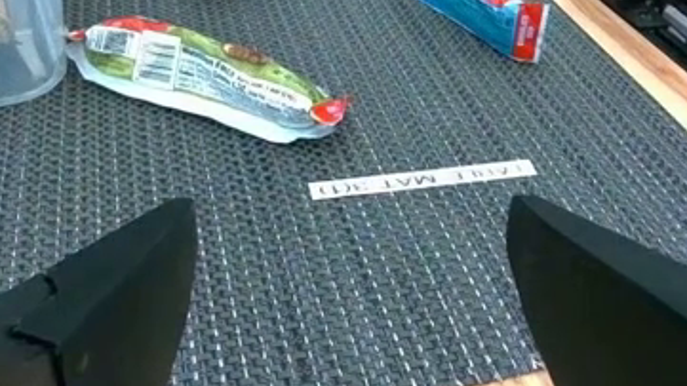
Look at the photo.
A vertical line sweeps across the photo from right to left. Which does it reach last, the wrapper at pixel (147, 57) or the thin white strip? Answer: the wrapper
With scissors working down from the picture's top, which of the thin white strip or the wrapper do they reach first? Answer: the wrapper
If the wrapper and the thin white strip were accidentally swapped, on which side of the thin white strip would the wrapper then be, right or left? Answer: right
